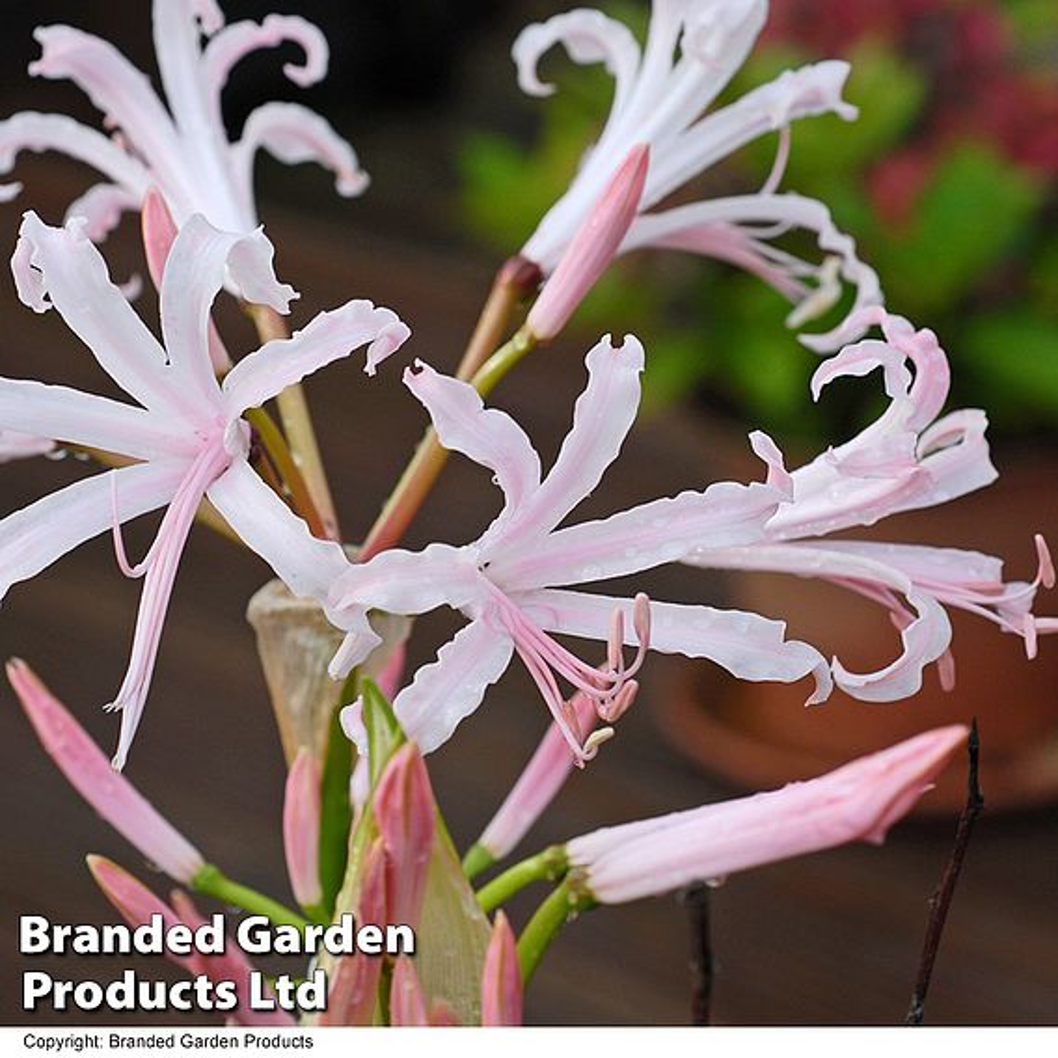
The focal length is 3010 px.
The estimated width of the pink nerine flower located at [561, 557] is 2.0 inches.
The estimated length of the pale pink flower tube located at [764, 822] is 2.0 inches.
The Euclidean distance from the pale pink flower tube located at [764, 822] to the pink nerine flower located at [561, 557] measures 1.7 inches.
